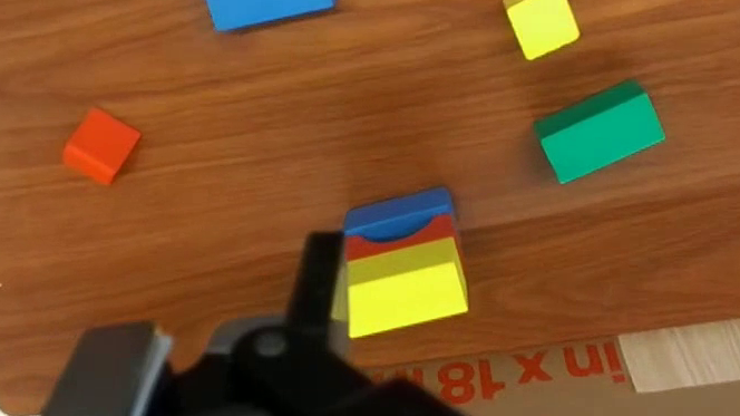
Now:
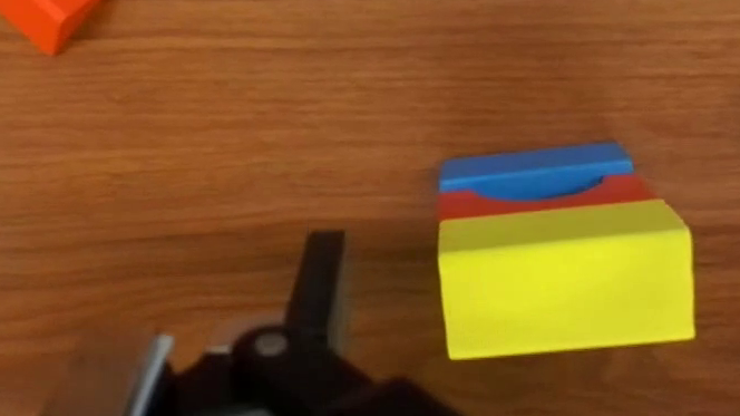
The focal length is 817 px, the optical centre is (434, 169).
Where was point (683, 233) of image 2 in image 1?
[457, 261]
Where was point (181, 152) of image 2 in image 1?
[194, 227]
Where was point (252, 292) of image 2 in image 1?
[250, 298]
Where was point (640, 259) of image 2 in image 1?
[430, 280]
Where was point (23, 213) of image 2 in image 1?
[108, 274]
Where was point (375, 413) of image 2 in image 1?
on the gripper
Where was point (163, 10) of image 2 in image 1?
[168, 151]
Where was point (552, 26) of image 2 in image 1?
[396, 127]
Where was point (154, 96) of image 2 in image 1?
[172, 199]
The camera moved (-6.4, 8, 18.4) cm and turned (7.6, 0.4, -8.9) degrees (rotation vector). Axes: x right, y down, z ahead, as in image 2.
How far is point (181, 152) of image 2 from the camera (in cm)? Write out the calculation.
In image 1: (194, 227)
Lens distortion: small
With the camera's turn undone = (194, 227) rotated by (-7.6, -0.4, 8.9) degrees = (169, 298)
Shift in y = 298 - 152 = 146 px
Pixels from centre = 298 - 169 = 129 px
Depth = (focal length · move down - pixels from centre · move ahead) / shift = (817 · 8 - 129 · 18.4) / 146 = (6536 - 2373.6) / 146 = 4162.4 / 146 = 28.5 cm
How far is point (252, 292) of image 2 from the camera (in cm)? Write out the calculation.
In image 1: (250, 298)
Lens distortion: small
With the camera's turn undone = (250, 298) rotated by (-7.6, -0.4, 8.9) degrees = (212, 380)
Shift in y = 380 - 292 = 88 px
Pixels from centre = 380 - 169 = 211 px
Depth = (focal length · move down - pixels from centre · move ahead) / shift = (817 · 8 - 211 · 18.4) / 88 = (6536 - 3882.4) / 88 = 2653.6 / 88 = 30.2 cm
